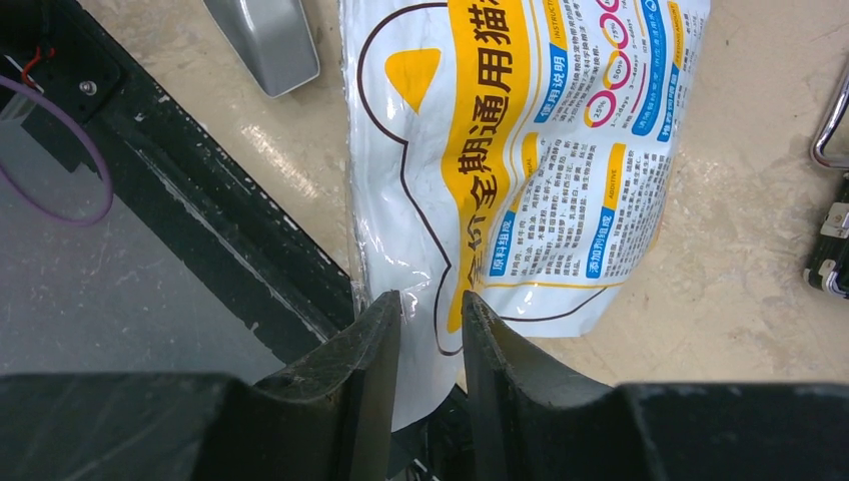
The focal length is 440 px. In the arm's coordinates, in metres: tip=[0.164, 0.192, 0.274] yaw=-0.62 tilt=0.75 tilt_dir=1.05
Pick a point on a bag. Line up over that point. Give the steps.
Bag: pixel (517, 97)
Spot straight below the gripper: (431, 313)
Offset right in the image ≈ 0.034 m
Offset up in the image ≈ 0.085 m
Image right, in the arm's axes = (cos(yaw), sin(yaw)) = (cos(-0.62), sin(-0.62)) = (0.814, -0.581)
Image up, in the arm's axes = (-sin(yaw), cos(yaw)) = (0.581, 0.814)
Move = offset right × image right + offset up × image up = 0.034 × (0.814, -0.581) + 0.085 × (0.581, 0.814) = (0.077, 0.049) m
Goal = tip + move = (0.164, 0.192) + (0.077, 0.049) = (0.241, 0.241) m
Length of the move = √(0.077² + 0.049²) = 0.091 m
Lined up before the move (within 0.02 m)? 0.091 ≥ 0.02, so no
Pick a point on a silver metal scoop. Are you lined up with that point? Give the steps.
Silver metal scoop: pixel (263, 25)
Spot straight below the gripper: (431, 313)
Offset right in the image ≈ -0.176 m
Offset up in the image ≈ 0.210 m
Image right, in the arm's axes = (cos(yaw), sin(yaw)) = (cos(-0.62), sin(-0.62)) = (0.814, -0.581)
Image up, in the arm's axes = (-sin(yaw), cos(yaw)) = (0.581, 0.814)
Move = offset right × image right + offset up × image up = -0.176 × (0.814, -0.581) + 0.210 × (0.581, 0.814) = (-0.021, 0.273) m
Goal = tip + move = (0.164, 0.192) + (-0.021, 0.273) = (0.143, 0.465) m
Length of the move = √((-0.021)² + 0.273²) = 0.274 m
Lined up (within 0.02 m)? 0.274 ≥ 0.02, so no
